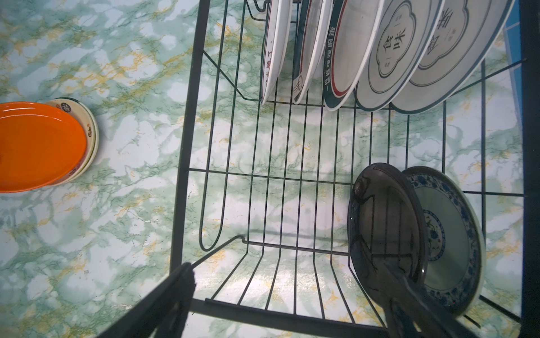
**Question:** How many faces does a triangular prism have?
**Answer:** Five faces

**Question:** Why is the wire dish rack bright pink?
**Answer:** The dish rack isn't pink; its wires are dark, close to black.

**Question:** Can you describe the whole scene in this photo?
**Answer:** A dark wire dish rack stands on a green and white marbled surface with yellowish streaks, seen from above. Several plates stand upright at the top of the rack, and a dark, glossy dish leans beside a patterned one at the lower right. To the left of the rack, an orange plate rests on top of a cream-coloured one.

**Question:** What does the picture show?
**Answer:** It shows a wire dish rack holding several plates and dishes on a marbled surface, with an orange plate stacked on a cream-coloured one beside it.

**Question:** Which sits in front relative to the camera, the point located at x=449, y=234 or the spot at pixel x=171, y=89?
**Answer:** the point located at x=449, y=234

